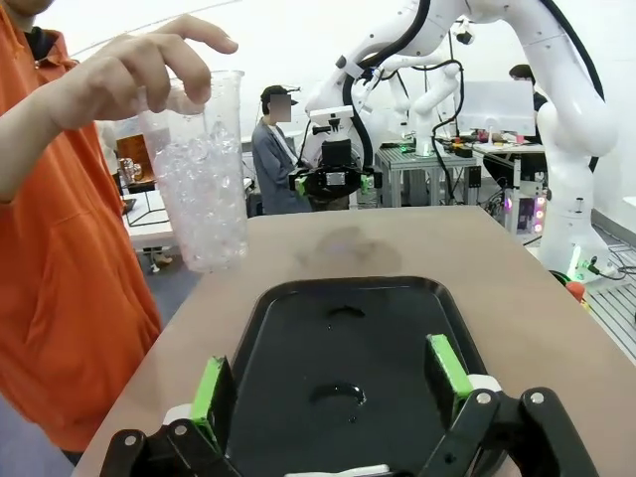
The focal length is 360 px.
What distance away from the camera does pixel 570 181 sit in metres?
0.626

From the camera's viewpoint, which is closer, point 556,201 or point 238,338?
point 238,338

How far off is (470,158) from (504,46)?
2.376 metres

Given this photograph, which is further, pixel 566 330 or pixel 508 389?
pixel 566 330

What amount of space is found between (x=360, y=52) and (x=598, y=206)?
11.559ft

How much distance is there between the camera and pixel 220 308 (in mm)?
508

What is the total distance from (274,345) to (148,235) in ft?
1.916

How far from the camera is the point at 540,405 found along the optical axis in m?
0.094

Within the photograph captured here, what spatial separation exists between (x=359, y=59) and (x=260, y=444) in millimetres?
674

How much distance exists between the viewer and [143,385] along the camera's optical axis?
0.358 metres

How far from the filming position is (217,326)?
18.32 inches

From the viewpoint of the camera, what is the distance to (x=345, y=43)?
3253mm

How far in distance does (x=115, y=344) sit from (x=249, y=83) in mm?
3741

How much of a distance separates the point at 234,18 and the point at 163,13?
96.2 centimetres

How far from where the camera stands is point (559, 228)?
67.2 cm

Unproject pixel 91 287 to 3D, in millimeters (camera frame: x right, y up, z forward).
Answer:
(-305, -39, 396)

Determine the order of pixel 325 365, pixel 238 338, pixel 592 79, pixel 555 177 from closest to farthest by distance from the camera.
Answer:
1. pixel 325 365
2. pixel 238 338
3. pixel 592 79
4. pixel 555 177

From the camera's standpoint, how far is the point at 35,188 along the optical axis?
1.042 feet

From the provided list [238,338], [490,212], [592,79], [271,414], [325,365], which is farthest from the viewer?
[490,212]

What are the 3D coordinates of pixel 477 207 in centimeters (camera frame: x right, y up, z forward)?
(38.8, 13.0, 86.2)

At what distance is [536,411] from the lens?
9.2 cm

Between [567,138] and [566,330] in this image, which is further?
[567,138]

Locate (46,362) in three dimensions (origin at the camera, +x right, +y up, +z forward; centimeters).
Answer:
(-35.2, -13.1, 33.7)
